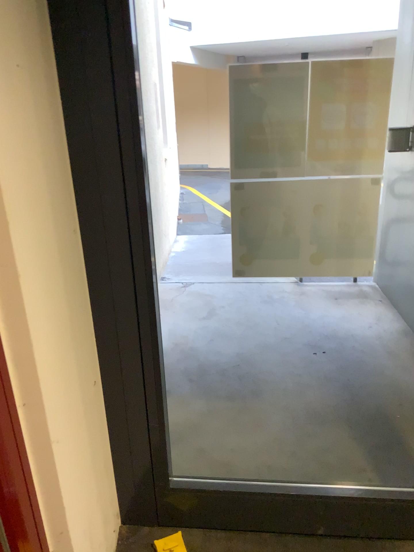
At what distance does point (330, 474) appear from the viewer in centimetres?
199

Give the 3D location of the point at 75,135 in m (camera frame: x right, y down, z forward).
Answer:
(-0.36, -0.37, 1.26)

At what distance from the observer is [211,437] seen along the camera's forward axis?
7.21ft

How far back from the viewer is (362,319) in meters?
3.28

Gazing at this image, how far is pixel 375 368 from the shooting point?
2.70 m

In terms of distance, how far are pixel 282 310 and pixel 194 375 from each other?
1012mm

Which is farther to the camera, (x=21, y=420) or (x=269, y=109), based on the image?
(x=269, y=109)

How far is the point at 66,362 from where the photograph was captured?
1197 mm

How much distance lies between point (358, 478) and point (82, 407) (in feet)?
4.23

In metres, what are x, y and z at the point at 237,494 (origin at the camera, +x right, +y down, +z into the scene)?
(0.11, 0.81, 1.66)

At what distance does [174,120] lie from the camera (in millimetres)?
3535

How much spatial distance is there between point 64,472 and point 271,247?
0.83 metres

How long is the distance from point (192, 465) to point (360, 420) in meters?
0.87

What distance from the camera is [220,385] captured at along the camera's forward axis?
8.56 feet

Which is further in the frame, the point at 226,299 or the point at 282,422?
the point at 226,299

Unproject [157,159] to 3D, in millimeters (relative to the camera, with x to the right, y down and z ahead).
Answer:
(-387, -878, 3643)

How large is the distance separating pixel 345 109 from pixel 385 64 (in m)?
0.14

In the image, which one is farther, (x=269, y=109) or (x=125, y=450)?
(x=125, y=450)

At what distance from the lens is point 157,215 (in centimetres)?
349

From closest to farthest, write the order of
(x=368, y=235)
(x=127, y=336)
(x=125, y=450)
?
(x=368, y=235)
(x=127, y=336)
(x=125, y=450)

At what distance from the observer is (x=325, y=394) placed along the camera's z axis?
2484 millimetres

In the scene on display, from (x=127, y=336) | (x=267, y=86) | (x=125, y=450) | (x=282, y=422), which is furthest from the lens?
(x=282, y=422)

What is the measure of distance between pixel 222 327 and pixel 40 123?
2349 millimetres
